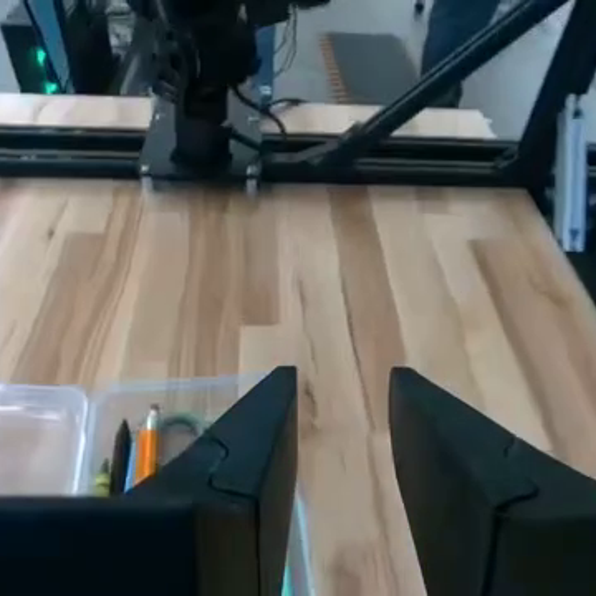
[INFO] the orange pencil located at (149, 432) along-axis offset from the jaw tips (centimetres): 21
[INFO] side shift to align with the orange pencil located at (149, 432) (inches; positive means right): -4
